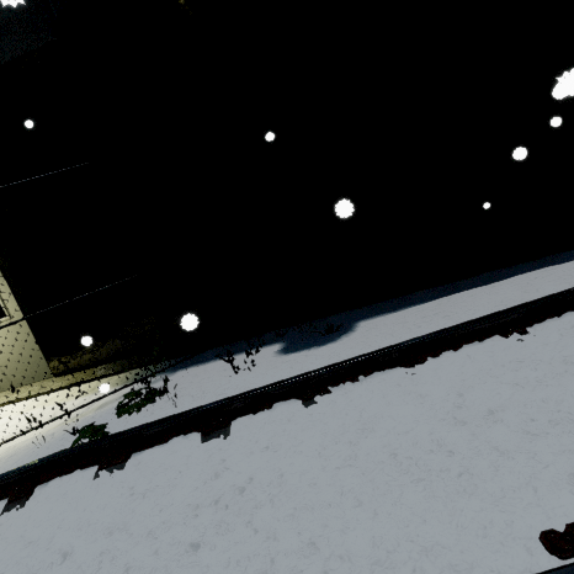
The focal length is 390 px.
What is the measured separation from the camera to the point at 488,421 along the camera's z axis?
8.31 ft

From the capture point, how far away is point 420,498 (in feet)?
6.94

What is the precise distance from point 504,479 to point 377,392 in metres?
1.18

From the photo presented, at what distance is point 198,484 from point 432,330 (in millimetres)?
2465

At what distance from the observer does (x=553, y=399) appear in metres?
2.51

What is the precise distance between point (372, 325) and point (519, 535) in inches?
115

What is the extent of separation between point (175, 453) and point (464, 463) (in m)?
2.19

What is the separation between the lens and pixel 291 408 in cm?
333

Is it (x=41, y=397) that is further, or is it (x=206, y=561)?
(x=41, y=397)

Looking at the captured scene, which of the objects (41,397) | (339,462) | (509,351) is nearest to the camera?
(339,462)

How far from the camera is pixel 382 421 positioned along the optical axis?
2.81m

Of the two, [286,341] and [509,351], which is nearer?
[509,351]

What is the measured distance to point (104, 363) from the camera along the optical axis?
7107 millimetres

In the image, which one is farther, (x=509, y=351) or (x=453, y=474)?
(x=509, y=351)

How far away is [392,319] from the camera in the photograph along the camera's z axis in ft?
15.1

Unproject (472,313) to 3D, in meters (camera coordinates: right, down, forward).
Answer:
(1.83, 0.27, 3.93)

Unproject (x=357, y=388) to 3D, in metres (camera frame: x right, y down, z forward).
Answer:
(0.59, 0.85, 3.32)

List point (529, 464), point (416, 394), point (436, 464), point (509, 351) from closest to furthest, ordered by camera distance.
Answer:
1. point (529, 464)
2. point (436, 464)
3. point (416, 394)
4. point (509, 351)

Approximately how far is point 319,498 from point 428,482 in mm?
616

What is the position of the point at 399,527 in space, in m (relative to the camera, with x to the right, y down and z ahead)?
(0.55, 1.19, 1.98)

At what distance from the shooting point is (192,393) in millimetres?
4251

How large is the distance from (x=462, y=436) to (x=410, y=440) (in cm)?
31

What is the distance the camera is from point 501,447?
2289mm
